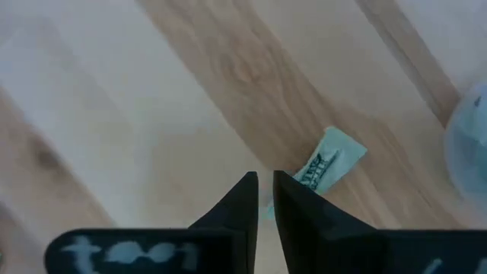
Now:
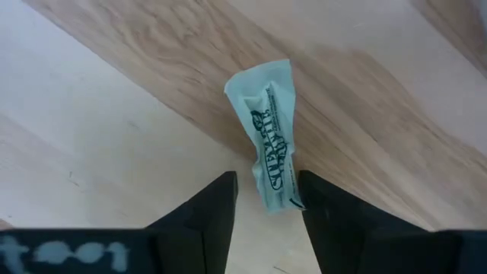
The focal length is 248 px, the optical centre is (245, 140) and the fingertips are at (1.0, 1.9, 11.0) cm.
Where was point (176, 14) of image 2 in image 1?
[255, 61]
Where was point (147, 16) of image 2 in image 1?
[235, 56]
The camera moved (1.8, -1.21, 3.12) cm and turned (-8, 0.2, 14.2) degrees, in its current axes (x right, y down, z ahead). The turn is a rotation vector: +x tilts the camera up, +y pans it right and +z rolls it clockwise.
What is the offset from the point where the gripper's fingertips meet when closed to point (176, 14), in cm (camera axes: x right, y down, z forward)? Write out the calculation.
In image 1: (255, 61)
Lens distortion: small
Corrected for the turn = (255, 61) rotated by (8, -0.2, -14.2) degrees = (229, 21)
Parallax in x = 229 - 176 = 53 px
Pixels from centre = 229 - 245 = -16 px
Depth = (focal length × move right - pixels from centre × move ahead) / parallax = (248 × 1.8 - (-16) × 3.12) / 53 = (446.4 - (-49.92)) / 53 = 496.32 / 53 = 9.4 cm
Right of the camera = (x - centre x) × depth / focal length = (176 - 245) × 9.4 / 248 = -2.6 cm
Down from the camera = (y - centre y) × depth / focal length = (14 - 140) × 9.4 / 248 = -4.8 cm
From the fingertips = (right, down, depth) - fingertips = (-2.6, -4.8, 9.4) - (1.0, 1.9, 11.0) = (-3.6, -6.7, -1.6) cm
Is that point where the fingertips would close? no
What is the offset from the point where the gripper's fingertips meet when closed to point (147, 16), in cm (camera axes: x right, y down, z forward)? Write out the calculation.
In image 1: (235, 56)
Lens distortion: small
Corrected for the turn = (235, 56) rotated by (8, -0.2, -14.2) degrees = (208, 21)
Parallax in x = 208 - 147 = 61 px
Pixels from centre = 208 - 245 = -37 px
Depth = (focal length × move right - pixels from centre × move ahead) / parallax = (248 × 1.8 - (-37) × 3.12) / 61 = (446.4 - (-115.44)) / 61 = 561.84 / 61 = 9.2 cm
Right of the camera = (x - centre x) × depth / focal length = (147 - 245) × 9.2 / 248 = -3.6 cm
Down from the camera = (y - centre y) × depth / focal length = (16 - 140) × 9.2 / 248 = -4.6 cm
From the fingertips = (right, down, depth) - fingertips = (-3.6, -4.6, 9.2) - (1.0, 1.9, 11.0) = (-4.6, -6.5, -1.8) cm
Is that point where the fingertips would close? no
